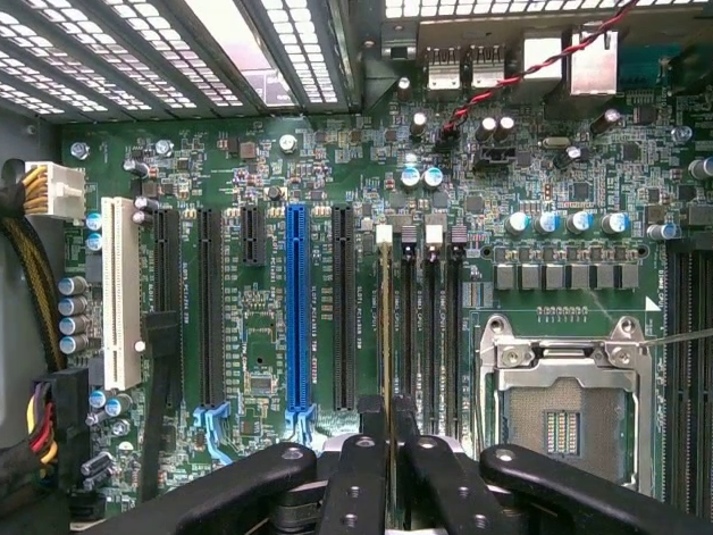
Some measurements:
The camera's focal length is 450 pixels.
The z-distance from the camera to the motherboard at (334,153) is 20.5 cm.
In the real scene, the motherboard at (334,153) and the surface at (119,372) are separated by 13.8 cm, point to point.
The surface at (565,123) is at a depth of 19.8 cm.
The surface at (312,356) lies at roughly 20.6 cm from the camera.
The camera depth at the surface at (385,66) is 19.3 cm.
